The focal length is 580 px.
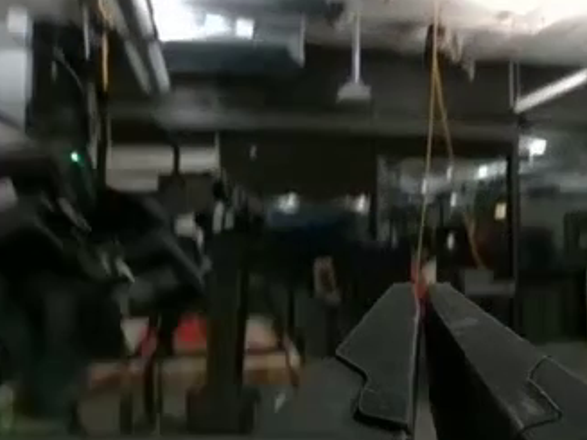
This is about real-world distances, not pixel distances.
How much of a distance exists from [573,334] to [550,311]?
287 millimetres

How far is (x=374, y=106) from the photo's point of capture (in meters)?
4.985

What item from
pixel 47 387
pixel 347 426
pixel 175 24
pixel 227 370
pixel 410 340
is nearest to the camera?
pixel 347 426

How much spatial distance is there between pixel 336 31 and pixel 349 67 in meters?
0.355

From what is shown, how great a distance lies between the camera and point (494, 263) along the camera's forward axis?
15.815 ft

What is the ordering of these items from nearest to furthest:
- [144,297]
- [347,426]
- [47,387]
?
1. [347,426]
2. [47,387]
3. [144,297]

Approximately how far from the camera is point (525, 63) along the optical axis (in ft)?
16.330

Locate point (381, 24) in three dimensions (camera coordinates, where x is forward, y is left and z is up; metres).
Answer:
(4.632, -0.716, 1.583)

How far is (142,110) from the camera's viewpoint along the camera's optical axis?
5.017 metres

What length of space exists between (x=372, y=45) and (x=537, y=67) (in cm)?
150.8

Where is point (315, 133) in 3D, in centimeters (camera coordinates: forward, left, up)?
(496.1, -19.6, 73.2)

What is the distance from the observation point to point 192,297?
448mm

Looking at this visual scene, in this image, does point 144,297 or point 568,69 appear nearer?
point 144,297

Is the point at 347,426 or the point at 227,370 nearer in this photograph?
the point at 347,426

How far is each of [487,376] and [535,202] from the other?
206.32 inches

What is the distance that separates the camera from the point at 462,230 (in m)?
4.853

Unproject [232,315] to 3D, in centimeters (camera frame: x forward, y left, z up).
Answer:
(75.9, 7.5, -12.1)

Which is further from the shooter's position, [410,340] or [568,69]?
[568,69]

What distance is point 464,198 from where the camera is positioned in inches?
192.12

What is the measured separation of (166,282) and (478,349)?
38.4cm

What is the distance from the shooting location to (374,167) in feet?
16.153

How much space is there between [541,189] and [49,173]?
500.3 cm

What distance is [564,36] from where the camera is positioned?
4.434 meters
